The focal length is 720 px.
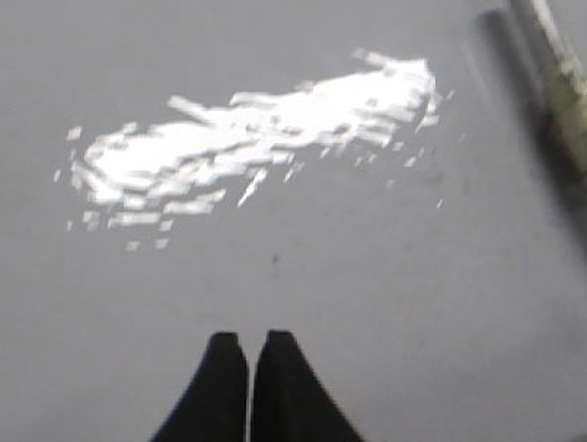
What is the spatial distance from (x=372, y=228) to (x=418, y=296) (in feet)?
0.090

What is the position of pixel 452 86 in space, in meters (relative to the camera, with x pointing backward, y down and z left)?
(-0.275, -0.051, -0.060)

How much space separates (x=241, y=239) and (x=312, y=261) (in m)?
0.025

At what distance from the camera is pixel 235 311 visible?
23.0 centimetres

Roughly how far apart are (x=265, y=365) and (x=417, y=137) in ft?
0.584

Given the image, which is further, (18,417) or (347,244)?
(347,244)

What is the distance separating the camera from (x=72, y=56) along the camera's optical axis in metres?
0.251

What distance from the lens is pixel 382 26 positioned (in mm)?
280

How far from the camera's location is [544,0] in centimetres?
27.6

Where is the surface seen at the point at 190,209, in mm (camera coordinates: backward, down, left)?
(-239, -4, 35)

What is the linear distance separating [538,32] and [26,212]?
0.194 meters

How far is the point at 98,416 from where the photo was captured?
211 mm

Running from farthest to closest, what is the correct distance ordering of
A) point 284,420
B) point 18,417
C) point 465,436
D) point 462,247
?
1. point 462,247
2. point 465,436
3. point 18,417
4. point 284,420

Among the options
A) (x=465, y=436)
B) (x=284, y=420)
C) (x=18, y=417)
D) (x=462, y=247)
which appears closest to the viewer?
(x=284, y=420)

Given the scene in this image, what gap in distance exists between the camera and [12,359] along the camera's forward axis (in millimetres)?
212

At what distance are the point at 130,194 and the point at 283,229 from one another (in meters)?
0.053

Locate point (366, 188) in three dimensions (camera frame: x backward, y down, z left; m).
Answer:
(-0.254, -0.011, -0.026)

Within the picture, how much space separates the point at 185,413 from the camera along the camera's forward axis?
0.286 ft

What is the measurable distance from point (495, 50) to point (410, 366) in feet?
0.432

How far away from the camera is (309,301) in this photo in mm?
235

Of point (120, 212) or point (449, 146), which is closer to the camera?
point (120, 212)

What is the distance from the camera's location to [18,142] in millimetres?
236
